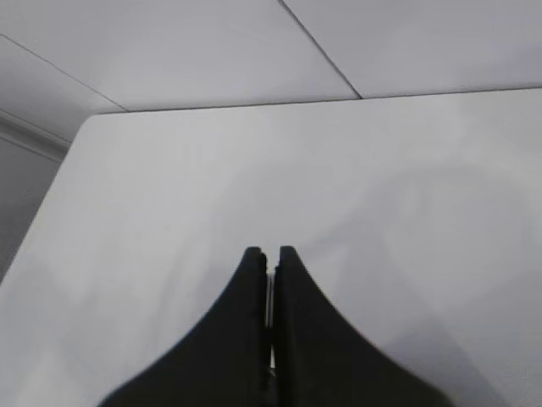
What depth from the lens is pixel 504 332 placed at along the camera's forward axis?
0.233 m

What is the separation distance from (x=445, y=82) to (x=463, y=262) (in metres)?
0.141

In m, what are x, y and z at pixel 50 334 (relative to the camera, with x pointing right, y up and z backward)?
(-0.278, -0.183, -0.525)

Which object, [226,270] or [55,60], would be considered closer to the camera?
[226,270]

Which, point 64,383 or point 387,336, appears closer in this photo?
point 387,336

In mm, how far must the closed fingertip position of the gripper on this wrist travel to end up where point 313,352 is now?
52

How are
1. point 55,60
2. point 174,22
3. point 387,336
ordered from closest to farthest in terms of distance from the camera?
point 387,336
point 174,22
point 55,60

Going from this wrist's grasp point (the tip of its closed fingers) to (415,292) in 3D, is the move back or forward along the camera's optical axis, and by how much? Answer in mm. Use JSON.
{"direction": "forward", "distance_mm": 147}

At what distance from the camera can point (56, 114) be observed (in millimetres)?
683

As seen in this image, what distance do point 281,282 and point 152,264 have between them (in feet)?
1.251

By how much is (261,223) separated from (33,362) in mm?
379

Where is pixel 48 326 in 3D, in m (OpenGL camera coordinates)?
(-0.286, -0.177, -0.535)

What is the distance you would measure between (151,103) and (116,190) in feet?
0.411

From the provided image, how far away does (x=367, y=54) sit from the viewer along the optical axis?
0.324 m

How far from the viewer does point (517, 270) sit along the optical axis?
0.778 ft

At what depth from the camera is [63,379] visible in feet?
1.552

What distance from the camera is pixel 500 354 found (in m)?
0.230

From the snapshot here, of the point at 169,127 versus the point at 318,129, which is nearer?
the point at 318,129

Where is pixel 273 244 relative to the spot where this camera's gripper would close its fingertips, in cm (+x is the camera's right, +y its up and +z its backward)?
(0.1, -2.3, -23.3)

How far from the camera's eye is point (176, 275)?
41.9 centimetres

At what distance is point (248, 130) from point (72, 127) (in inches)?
16.99

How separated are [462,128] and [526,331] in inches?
5.31

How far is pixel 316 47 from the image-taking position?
0.342 m

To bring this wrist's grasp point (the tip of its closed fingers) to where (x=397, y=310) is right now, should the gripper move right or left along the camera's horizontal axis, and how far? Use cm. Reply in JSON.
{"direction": "right", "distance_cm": 8.2}

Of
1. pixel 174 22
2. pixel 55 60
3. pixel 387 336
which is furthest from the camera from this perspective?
pixel 55 60

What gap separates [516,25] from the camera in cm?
25.2

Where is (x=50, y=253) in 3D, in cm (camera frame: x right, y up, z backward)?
(-32.2, -9.5, -60.7)
